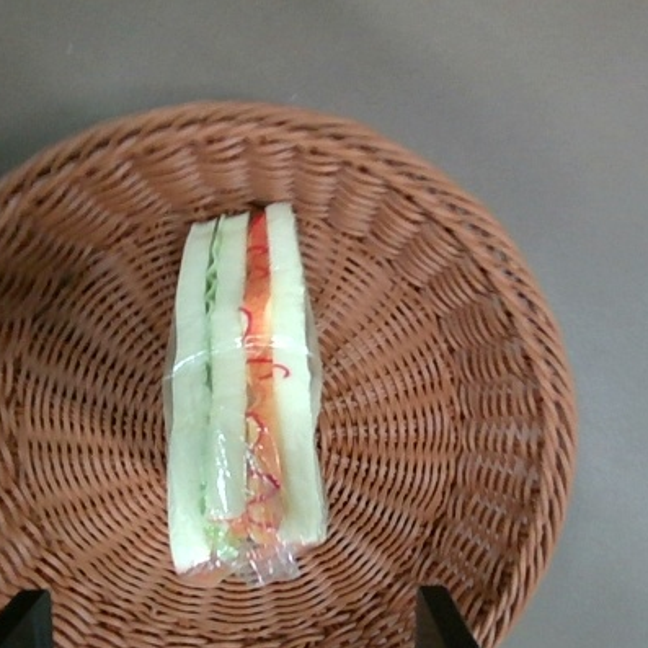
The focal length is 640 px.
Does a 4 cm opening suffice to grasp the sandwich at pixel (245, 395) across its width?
no

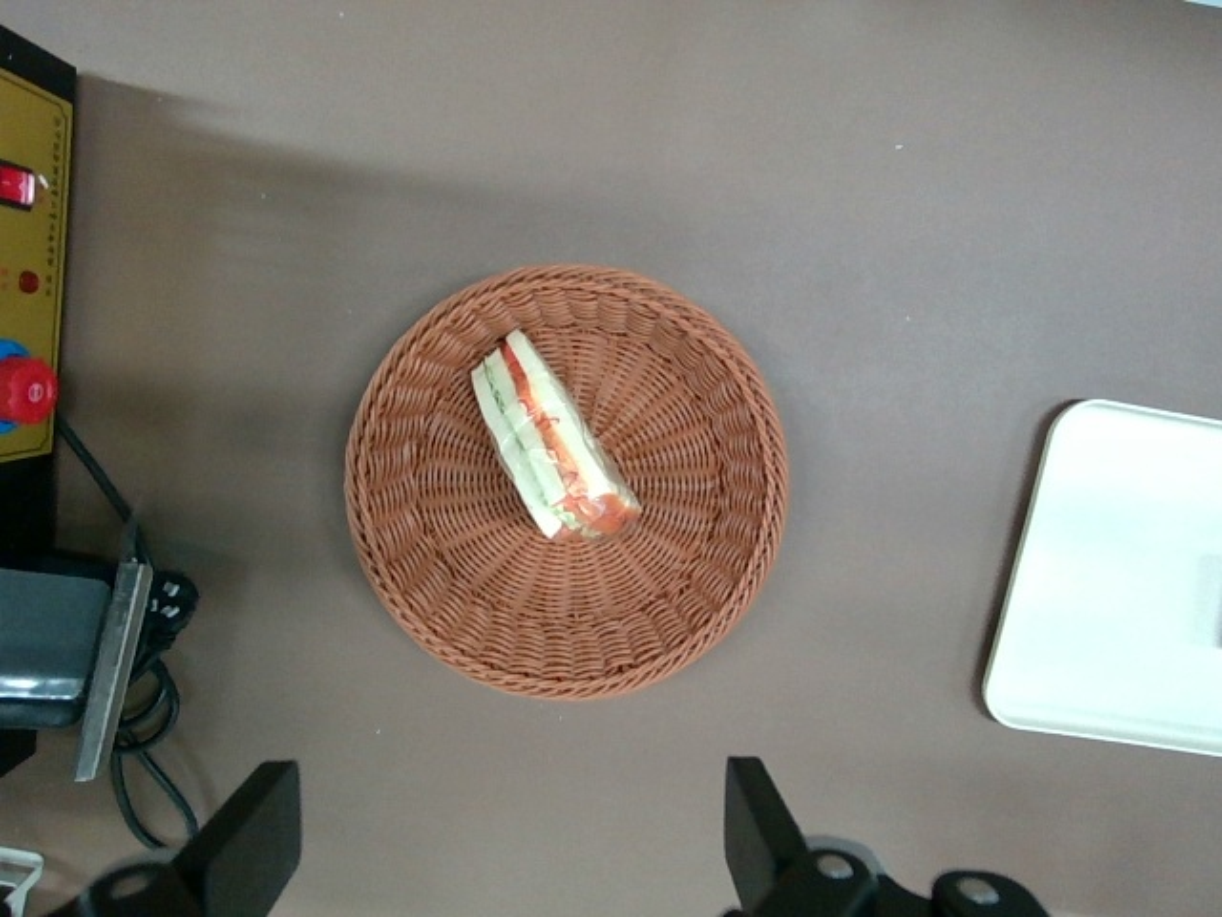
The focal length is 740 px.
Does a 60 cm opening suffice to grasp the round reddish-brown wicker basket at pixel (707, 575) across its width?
yes

